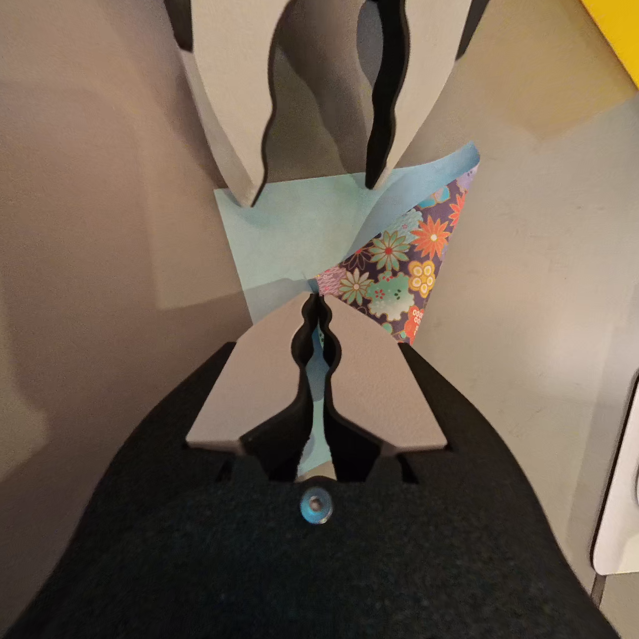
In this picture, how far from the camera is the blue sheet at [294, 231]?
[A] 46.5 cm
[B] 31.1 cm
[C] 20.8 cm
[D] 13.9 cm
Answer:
D
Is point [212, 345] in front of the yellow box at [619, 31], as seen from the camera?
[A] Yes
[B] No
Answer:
A
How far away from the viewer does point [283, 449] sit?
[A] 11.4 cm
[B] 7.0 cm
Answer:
B
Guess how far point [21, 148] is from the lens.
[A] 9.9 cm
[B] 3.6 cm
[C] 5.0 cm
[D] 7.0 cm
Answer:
A
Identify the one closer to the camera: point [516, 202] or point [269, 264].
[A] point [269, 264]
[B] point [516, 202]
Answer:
A
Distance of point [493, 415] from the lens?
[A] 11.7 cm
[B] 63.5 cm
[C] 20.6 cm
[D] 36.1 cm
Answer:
C
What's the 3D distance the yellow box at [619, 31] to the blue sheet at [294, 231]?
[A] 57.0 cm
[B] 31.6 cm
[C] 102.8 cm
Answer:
B
